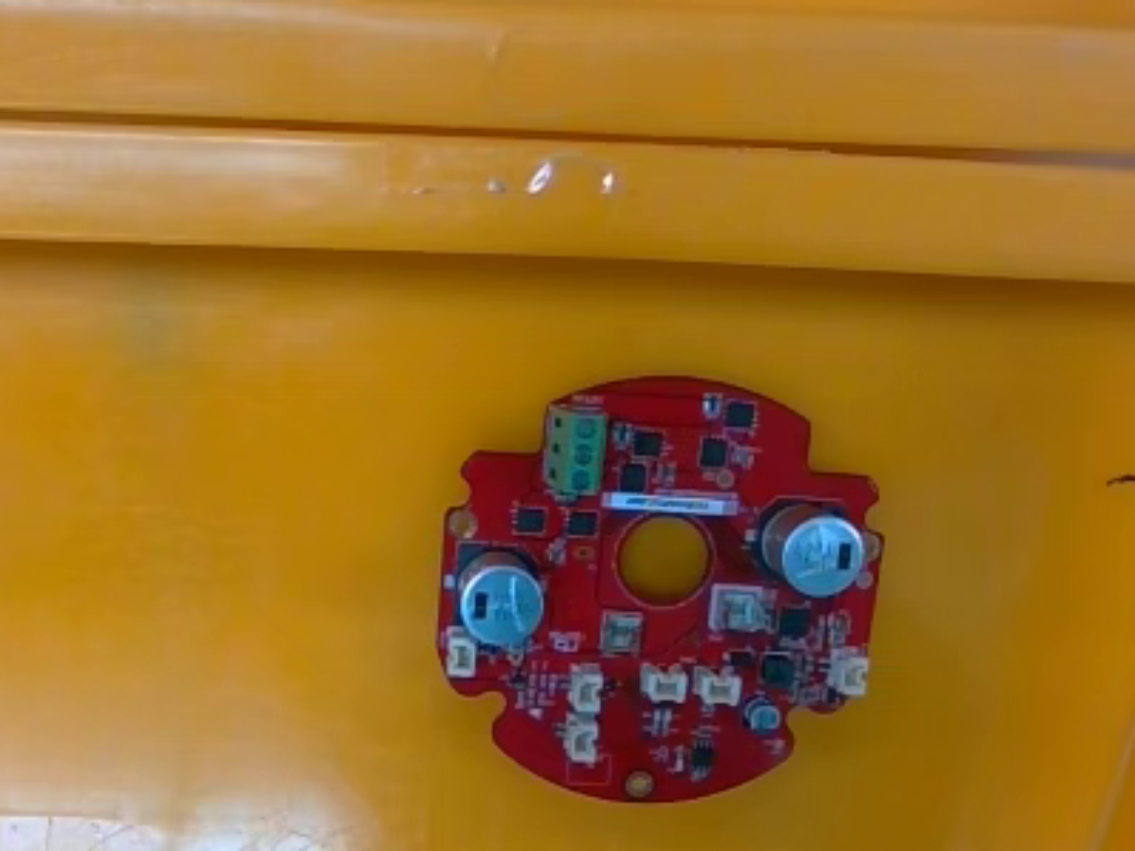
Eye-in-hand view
The red circuit board less wide than 8.4 inches? Return a boolean.

true

Which has the larger depth value, the yellow bin or the red circuit board?

the red circuit board

